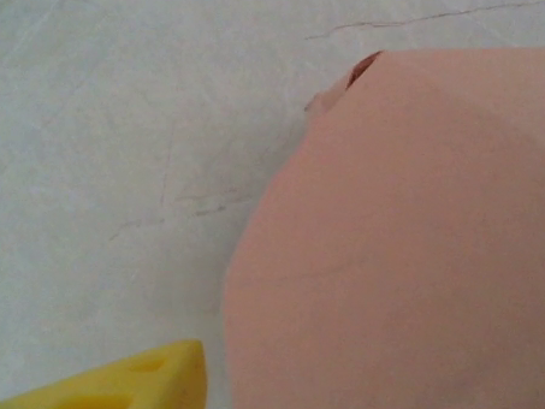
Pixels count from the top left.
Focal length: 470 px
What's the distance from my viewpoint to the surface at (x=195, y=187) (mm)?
130 millimeters
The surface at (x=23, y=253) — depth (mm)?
129 millimeters
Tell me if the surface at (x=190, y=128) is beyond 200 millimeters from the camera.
no
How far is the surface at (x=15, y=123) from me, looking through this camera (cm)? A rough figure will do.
13 centimeters
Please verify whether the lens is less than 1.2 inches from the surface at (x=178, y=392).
no
